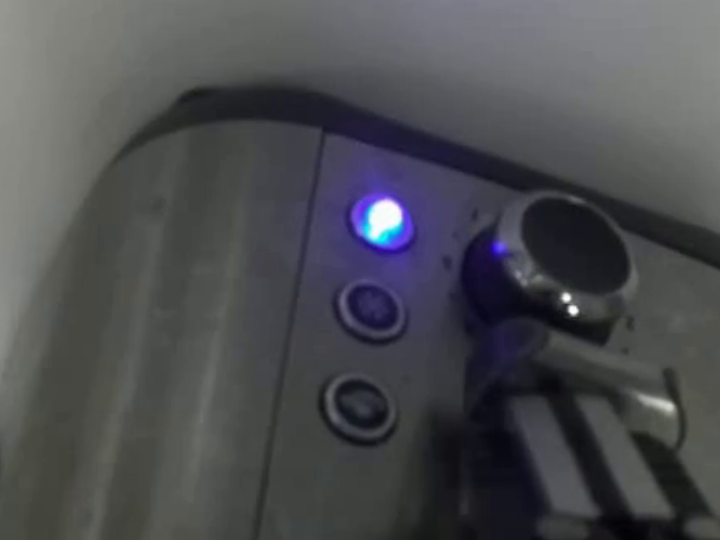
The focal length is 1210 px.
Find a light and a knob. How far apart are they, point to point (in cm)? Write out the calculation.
Light: pixel (385, 222), depth ≈ 20.2 cm
Knob: pixel (577, 250), depth ≈ 19.4 cm
Offset in the image plane ≈ 3.1 cm
Depth offset = 20.2 − 19.4 = 0.8 cm
Straight-line distance = √(offset in the image plane² + depth offset²) = √(3.1² + 0.8²) = 3.2 cm
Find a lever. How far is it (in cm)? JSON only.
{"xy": [596, 375], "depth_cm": 17.7}
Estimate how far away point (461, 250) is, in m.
0.204
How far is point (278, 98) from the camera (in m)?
0.228
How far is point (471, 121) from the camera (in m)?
0.237
